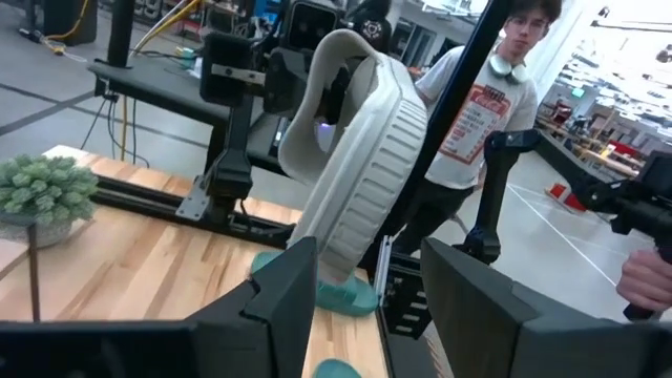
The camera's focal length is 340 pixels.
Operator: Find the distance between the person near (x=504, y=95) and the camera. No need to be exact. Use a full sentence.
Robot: Measured from the camera, the person near (x=504, y=95) is 49 inches away.
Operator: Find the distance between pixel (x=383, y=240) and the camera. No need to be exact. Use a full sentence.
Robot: Measured from the camera, pixel (x=383, y=240) is 30 inches away.
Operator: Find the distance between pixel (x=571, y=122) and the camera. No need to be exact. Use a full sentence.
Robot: Measured from the camera, pixel (x=571, y=122) is 180 inches away.
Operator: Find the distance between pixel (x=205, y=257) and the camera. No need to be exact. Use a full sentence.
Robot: Measured from the camera, pixel (x=205, y=257) is 26 inches away.
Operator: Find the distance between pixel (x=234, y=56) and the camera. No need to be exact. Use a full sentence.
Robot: Measured from the camera, pixel (x=234, y=56) is 12 inches away.
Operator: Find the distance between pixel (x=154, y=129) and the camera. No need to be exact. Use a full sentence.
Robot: Measured from the camera, pixel (x=154, y=129) is 116 inches away.
